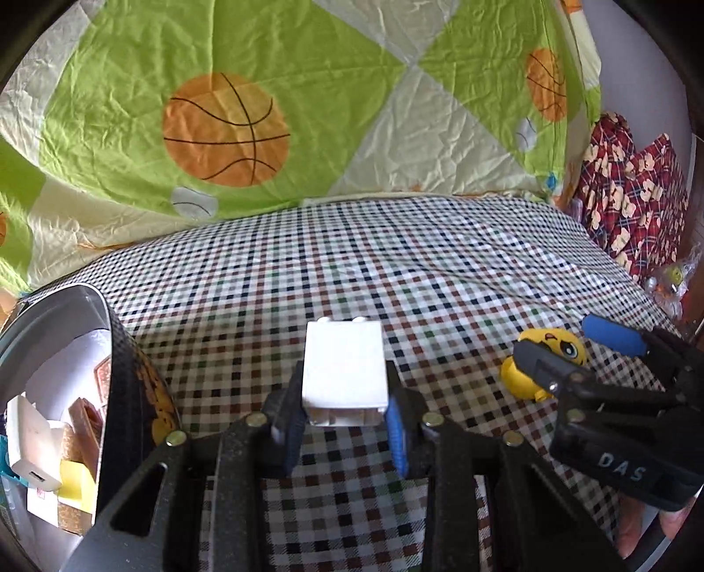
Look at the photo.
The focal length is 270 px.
depth from camera for the surface at [535, 370]

10.7 cm from the camera.

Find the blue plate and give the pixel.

There isn't a blue plate in this view.

what's the real distance the white block at [344, 368] to the surface at [224, 402]

It comes to 9.8 cm.

Checking: how far is the surface at [382, 83] from my camera right now?

Roughly 25.5 cm from the viewpoint.

Would you say the checked bed at [396, 264] lies more than 59 cm from where the camera is? Write 1 for yes and 0 for no.

0

